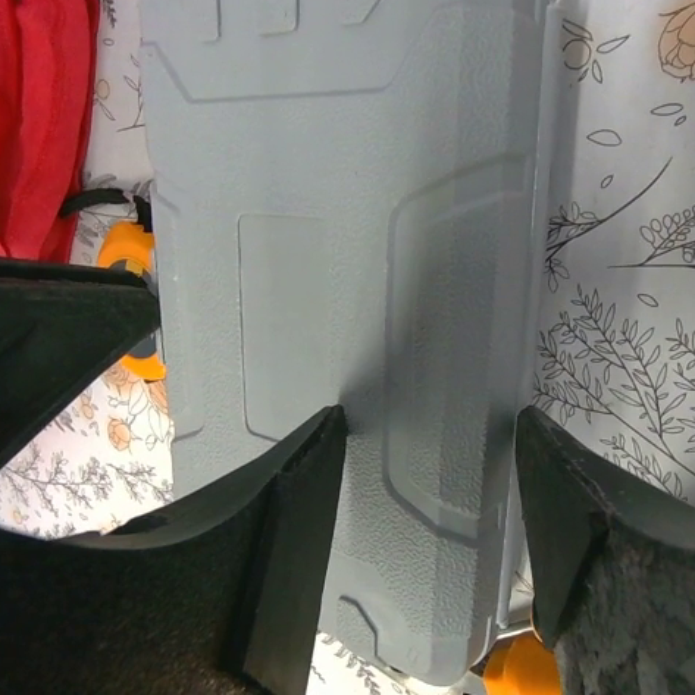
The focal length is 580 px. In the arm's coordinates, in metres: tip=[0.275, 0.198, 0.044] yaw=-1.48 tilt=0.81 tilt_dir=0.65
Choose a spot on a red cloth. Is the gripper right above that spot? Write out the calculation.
Red cloth: pixel (24, 40)
Where the gripper would land: (430, 420)
Error right in the image ≈ -0.214 m
Error up in the image ≈ 0.129 m
Image right, in the arm's axes = (cos(yaw), sin(yaw)) = (cos(-1.48), sin(-1.48)) = (0.091, -0.996)
Image up, in the arm's axes = (-sin(yaw), cos(yaw)) = (0.996, 0.091)
Move = error right × image right + error up × image up = -0.214 × (0.091, -0.996) + 0.129 × (0.996, 0.091) = (0.109, 0.225) m
New position = tip + move = (0.275, 0.198) + (0.109, 0.225) = (0.384, 0.423) m
Length of the move = √(0.109² + 0.225²) = 0.250 m
Lined up (within 0.02 m)? 0.250 ≥ 0.02, so no
